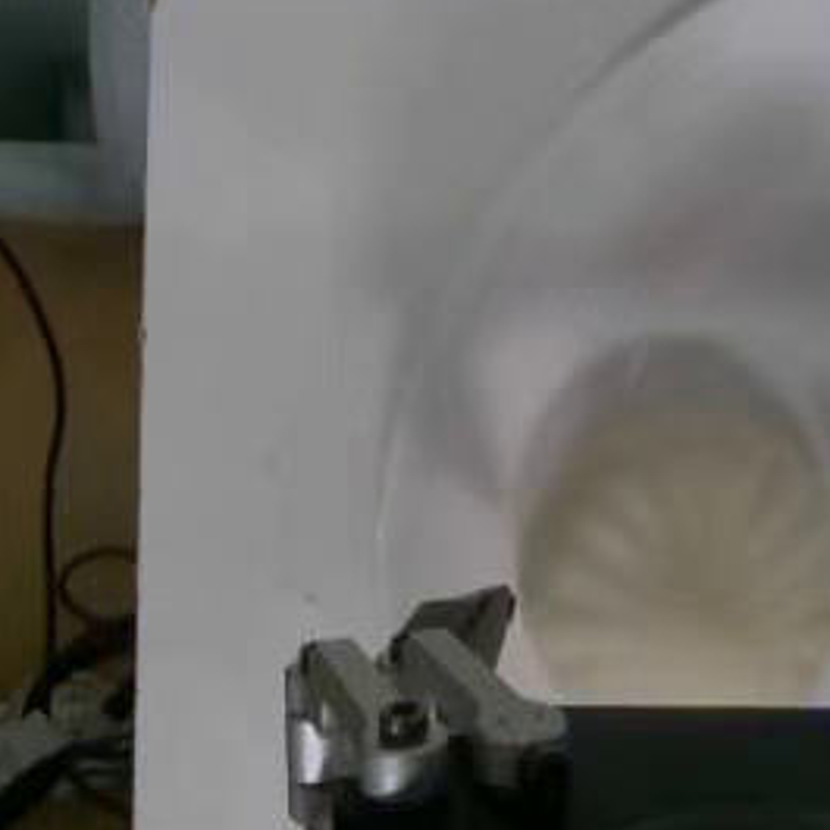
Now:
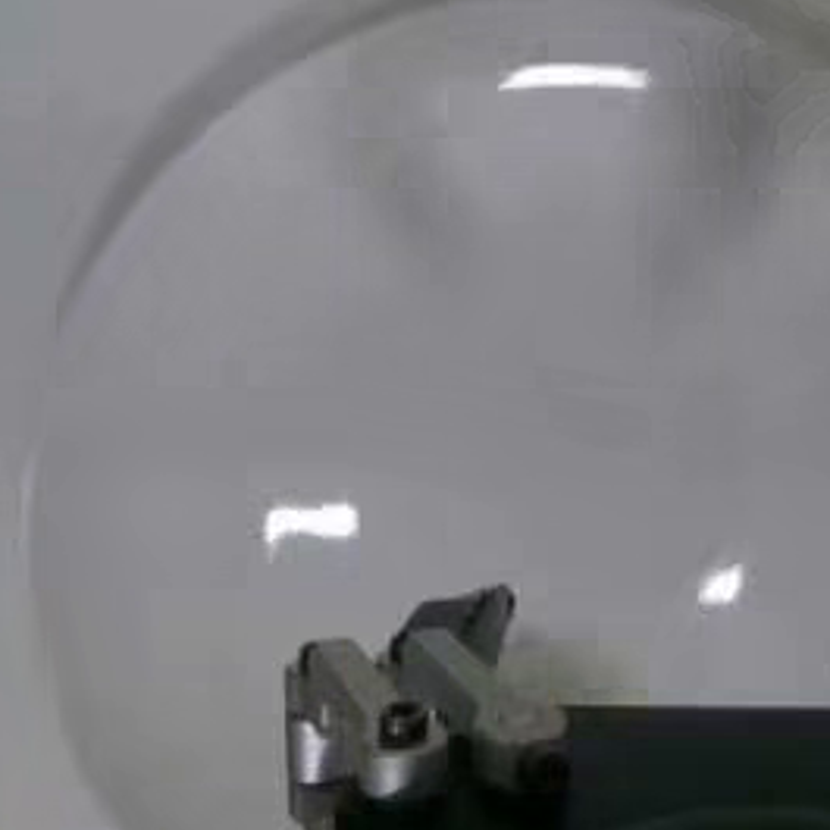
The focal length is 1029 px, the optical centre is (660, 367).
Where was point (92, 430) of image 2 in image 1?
[439, 495]
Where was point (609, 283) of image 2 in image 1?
out of view
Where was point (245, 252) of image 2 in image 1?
[596, 274]
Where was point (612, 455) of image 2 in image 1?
out of view
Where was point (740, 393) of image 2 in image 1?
out of view
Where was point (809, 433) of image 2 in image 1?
out of view
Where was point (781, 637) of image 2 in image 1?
out of view
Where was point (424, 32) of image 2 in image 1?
out of view
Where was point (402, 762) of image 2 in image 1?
on the gripper
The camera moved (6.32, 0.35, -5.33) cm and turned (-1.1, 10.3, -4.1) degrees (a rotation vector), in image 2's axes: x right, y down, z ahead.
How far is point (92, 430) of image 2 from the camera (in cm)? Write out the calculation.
Match in image 1: (439, 495)
Lens distortion: small
Without the rotation = (439, 495) rotated by (1.1, -10.3, 4.1) degrees = (228, 458)
Disparity in x = 228 - 92 = 136 px
Pixels from centre = 228 - 660 = -432 px
Depth = (focal length * move right - pixels from centre * move ahead) / disparity = (1029 * 6.32 - (-432) * (-5.33)) / 136 = (6503.28 - 2302.56) / 136 = 4200.72 / 136 = 30.9 cm
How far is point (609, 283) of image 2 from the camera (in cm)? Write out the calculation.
Match in image 1: out of view, so can't triangulate
Depth: about 32.8 cm
